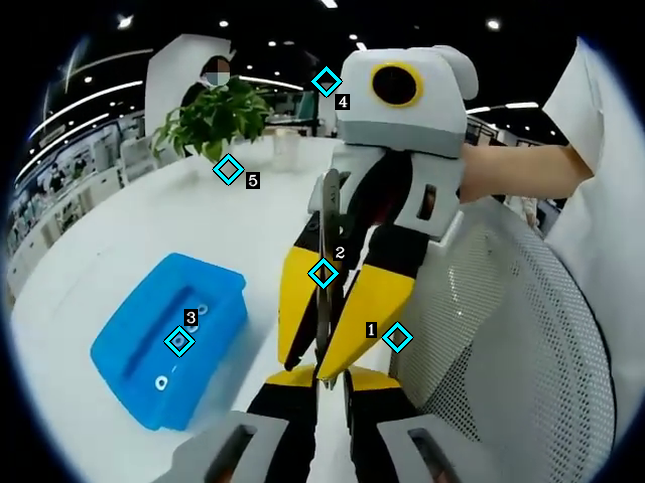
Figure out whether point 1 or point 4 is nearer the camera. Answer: point 1
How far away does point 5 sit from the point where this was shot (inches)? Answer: 25.6
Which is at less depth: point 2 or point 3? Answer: point 2
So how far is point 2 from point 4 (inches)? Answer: 239.0
